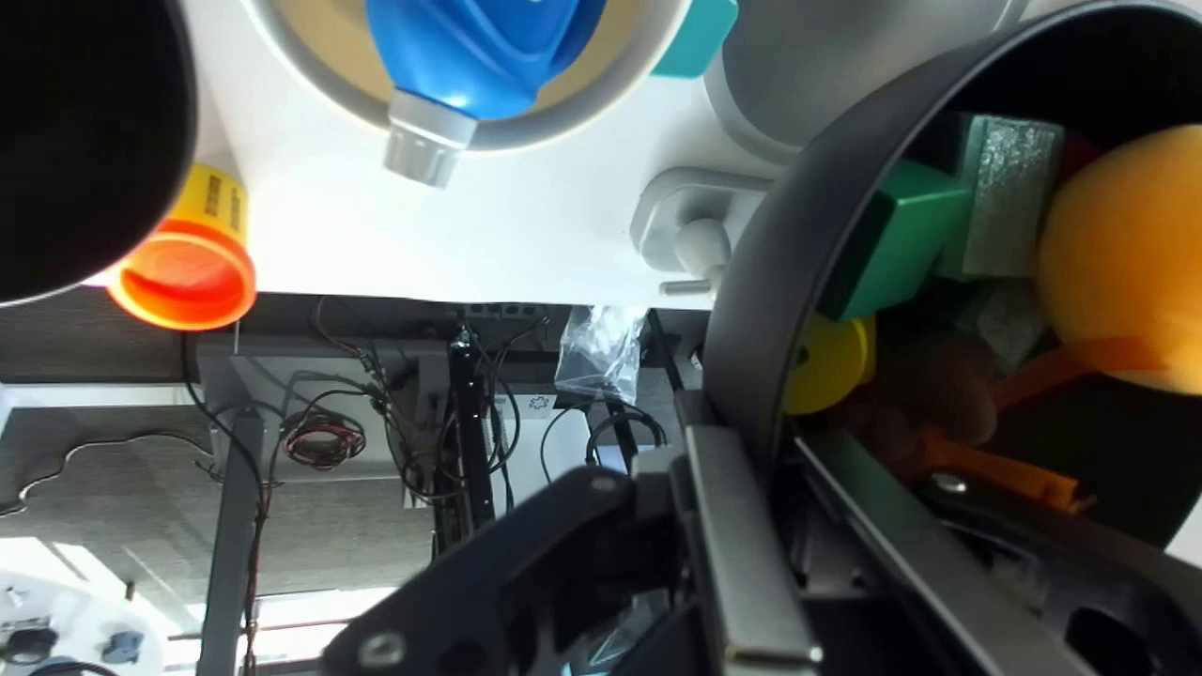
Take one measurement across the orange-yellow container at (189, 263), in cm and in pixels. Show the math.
Real size ≈ 6.0 cm
Opposite edges: (154, 324), (246, 204)
Apparent size = sqrt((246 - 154)^2 + (324 - 204)^2) = 151 px
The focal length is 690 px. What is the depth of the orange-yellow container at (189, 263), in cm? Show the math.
Distance = focal length * real size / apparent size = 690 * 6.0 / 151 = 27.4 cm
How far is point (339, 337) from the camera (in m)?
1.778
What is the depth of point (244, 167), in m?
0.290
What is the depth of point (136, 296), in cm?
26.3
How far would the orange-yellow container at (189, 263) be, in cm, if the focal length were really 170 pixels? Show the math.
Distance = focal length * real size / apparent size = 170 * 6.0 / 151 = 6.8 cm
